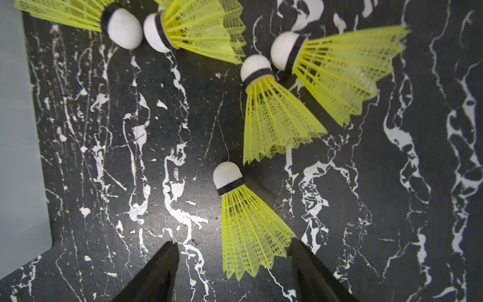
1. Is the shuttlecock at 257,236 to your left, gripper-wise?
No.
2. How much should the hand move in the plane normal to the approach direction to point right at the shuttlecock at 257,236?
Right: 1.7 cm; down: 2.5 cm.
